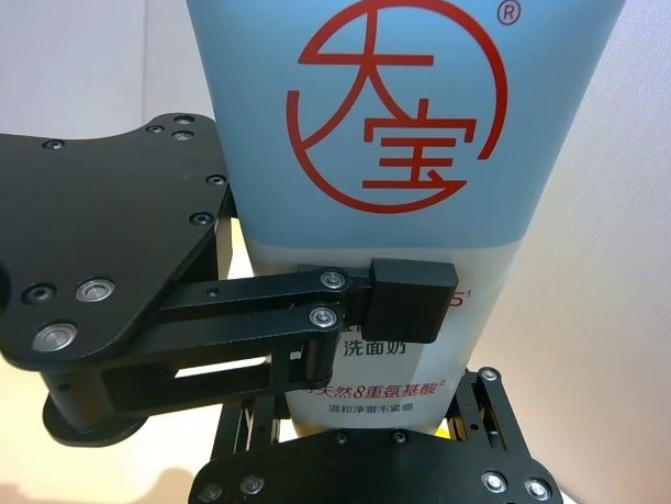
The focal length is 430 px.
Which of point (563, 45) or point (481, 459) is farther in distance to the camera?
point (481, 459)

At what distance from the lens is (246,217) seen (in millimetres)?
93

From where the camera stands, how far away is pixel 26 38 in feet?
1.70

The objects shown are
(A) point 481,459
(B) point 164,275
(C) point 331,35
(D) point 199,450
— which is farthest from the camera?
(D) point 199,450

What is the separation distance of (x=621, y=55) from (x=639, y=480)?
0.31m

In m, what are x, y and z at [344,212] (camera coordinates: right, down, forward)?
(0.002, -0.008, 0.087)

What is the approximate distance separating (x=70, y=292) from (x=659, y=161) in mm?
323

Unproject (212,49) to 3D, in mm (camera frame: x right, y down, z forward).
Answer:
(-21, -34, 72)

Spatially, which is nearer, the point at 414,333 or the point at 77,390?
the point at 77,390

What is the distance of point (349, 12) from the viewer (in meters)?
0.07

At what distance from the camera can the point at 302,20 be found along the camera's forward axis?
65mm

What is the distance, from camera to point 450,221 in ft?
0.29

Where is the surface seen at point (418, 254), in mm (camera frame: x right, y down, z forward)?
(18, 0, 93)

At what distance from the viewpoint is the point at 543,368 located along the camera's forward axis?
35.5cm

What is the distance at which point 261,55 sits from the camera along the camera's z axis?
0.07m

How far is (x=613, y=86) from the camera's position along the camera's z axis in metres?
0.28

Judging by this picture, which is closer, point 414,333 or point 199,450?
point 414,333

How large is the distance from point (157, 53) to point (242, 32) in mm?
639

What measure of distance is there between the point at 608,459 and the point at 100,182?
405 mm

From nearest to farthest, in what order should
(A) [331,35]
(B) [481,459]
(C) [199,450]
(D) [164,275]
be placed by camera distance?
1. (A) [331,35]
2. (D) [164,275]
3. (B) [481,459]
4. (C) [199,450]

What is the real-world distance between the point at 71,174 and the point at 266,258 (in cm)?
5.0

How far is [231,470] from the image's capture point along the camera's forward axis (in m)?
0.11

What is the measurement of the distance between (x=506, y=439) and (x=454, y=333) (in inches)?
1.77
